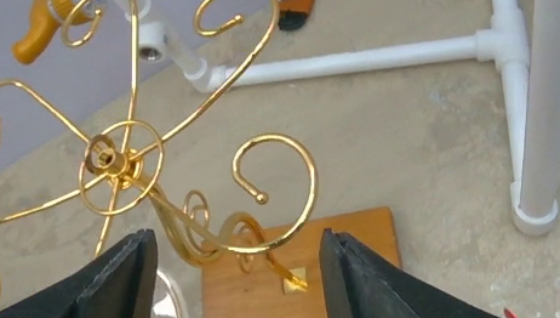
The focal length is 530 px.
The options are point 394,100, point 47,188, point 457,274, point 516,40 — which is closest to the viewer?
point 457,274

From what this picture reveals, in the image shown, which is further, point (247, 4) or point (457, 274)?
point (247, 4)

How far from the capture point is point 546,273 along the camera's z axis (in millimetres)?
488

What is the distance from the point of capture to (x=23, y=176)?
30.16 inches

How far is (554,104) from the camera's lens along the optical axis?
291 mm

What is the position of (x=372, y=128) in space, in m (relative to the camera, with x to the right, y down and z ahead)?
(0.103, -0.035, 0.601)

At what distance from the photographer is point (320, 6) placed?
2.276 feet

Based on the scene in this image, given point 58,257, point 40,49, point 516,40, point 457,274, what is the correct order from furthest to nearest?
point 58,257 → point 516,40 → point 457,274 → point 40,49

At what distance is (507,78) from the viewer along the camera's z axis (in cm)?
54.4

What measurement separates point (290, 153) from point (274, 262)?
0.147 meters

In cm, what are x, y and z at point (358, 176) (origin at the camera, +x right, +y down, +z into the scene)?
(8.4, 1.9, 58.4)

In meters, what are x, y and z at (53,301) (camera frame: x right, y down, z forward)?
(-0.038, 0.024, 0.088)

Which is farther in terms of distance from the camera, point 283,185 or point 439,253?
point 283,185

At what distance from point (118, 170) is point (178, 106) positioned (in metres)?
0.436

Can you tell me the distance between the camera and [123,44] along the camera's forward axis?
691 mm

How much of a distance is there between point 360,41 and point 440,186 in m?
0.209

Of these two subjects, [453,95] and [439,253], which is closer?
[439,253]

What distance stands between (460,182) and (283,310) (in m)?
0.219

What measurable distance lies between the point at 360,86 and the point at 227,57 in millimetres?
197

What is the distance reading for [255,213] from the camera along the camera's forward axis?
2.006 feet

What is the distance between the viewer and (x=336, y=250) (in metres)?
0.135

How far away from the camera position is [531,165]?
37.6cm

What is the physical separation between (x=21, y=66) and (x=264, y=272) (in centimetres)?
41.2
